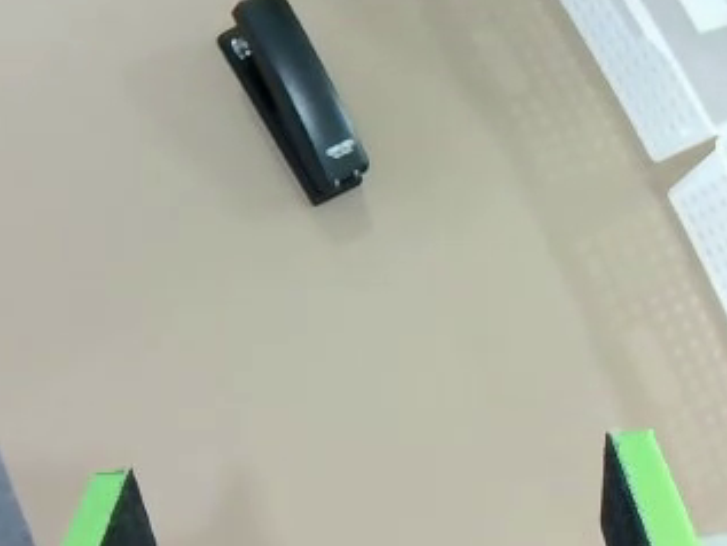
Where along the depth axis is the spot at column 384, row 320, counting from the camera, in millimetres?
roughly 461 millimetres
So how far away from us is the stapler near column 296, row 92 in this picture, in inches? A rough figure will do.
roughly 17 inches
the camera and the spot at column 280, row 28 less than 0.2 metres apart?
no
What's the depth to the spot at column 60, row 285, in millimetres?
roughly 419 millimetres
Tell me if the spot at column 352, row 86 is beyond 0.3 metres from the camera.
yes
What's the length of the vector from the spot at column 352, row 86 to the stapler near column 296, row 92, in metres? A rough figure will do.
roughly 0.07 metres
